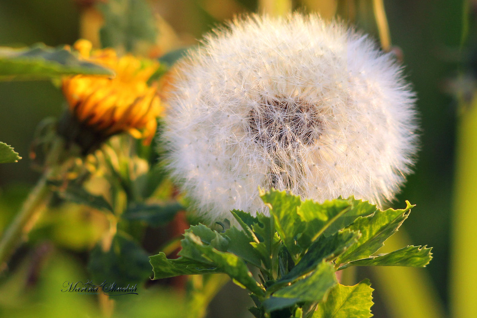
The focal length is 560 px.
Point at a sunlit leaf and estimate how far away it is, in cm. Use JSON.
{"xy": [321, 253], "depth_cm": 8.1}
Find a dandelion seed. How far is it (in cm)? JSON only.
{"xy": [289, 115], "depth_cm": 10.8}
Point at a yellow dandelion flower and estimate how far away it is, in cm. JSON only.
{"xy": [111, 98], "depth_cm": 12.2}
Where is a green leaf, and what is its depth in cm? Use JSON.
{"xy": [400, 257], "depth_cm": 8.7}
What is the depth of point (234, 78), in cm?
11.0
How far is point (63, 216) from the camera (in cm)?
16.2
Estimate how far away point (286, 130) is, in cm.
10.7
